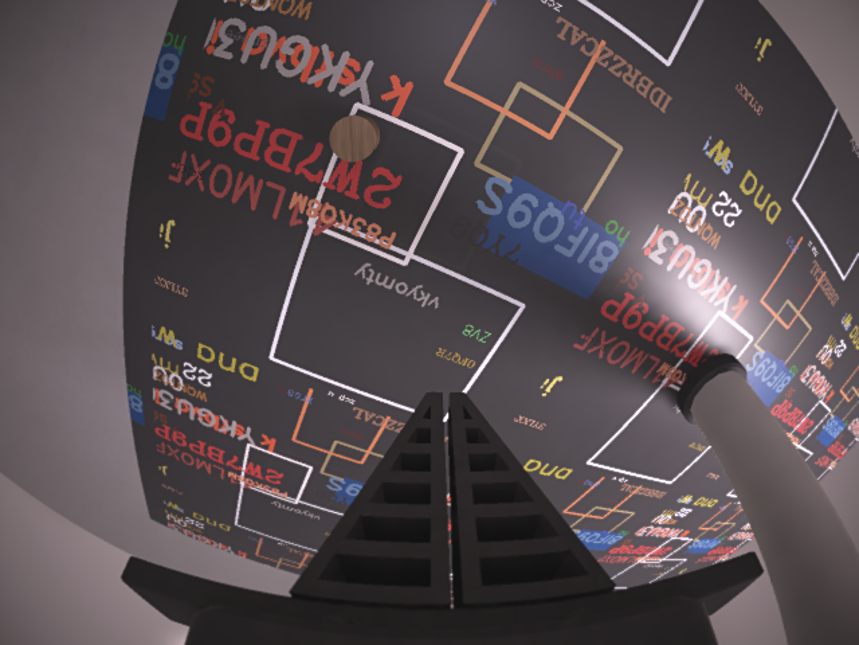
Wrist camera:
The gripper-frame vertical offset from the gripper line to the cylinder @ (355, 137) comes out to 6 centimetres up.
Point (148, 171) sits 25 centimetres from the camera.
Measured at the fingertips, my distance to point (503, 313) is 22 centimetres.
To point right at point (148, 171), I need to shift 23 centimetres left and 6 centimetres up.
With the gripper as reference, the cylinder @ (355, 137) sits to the left.
